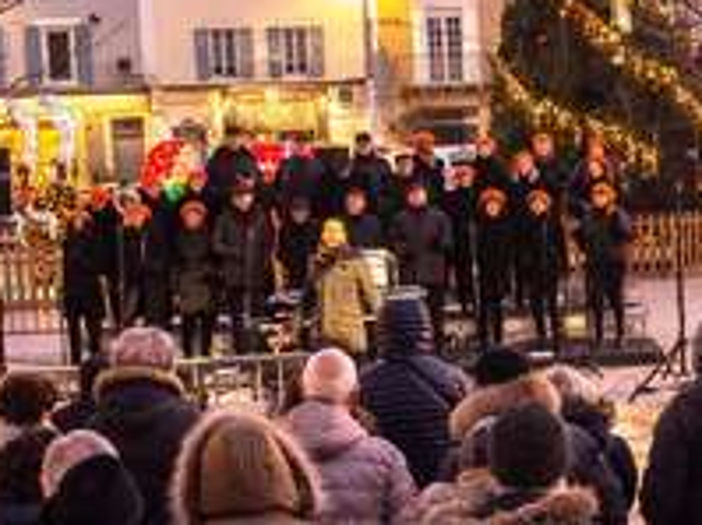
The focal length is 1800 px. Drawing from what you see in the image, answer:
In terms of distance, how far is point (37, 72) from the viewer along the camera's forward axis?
174 ft

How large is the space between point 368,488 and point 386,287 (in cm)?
957

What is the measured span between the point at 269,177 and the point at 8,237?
977 centimetres

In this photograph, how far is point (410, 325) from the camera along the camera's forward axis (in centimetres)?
747

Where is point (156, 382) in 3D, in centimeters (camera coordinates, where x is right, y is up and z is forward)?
(-64, -40, 627)

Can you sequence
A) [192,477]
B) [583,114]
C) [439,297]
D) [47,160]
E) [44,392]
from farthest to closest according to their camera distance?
[47,160]
[583,114]
[439,297]
[44,392]
[192,477]

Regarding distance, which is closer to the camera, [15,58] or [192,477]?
[192,477]

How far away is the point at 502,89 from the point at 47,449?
22.0m

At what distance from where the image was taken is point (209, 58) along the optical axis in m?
53.5

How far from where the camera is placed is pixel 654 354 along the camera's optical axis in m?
16.3

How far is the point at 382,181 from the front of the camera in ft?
53.3

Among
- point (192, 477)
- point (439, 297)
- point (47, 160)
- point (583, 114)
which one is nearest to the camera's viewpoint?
point (192, 477)

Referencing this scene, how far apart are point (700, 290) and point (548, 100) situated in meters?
4.39

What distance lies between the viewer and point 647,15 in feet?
86.4

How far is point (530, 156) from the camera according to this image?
54.4 feet

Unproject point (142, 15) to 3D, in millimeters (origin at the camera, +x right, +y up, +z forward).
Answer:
(-5768, 6986, 52749)

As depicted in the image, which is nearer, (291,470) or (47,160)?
(291,470)

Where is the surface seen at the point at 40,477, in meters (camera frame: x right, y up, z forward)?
(-0.83, -0.59, 5.15)

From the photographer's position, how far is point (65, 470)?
4435 millimetres

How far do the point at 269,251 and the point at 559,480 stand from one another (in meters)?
11.8

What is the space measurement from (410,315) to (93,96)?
4636 centimetres

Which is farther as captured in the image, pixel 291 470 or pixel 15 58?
pixel 15 58

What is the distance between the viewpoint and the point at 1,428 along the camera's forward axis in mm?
6097
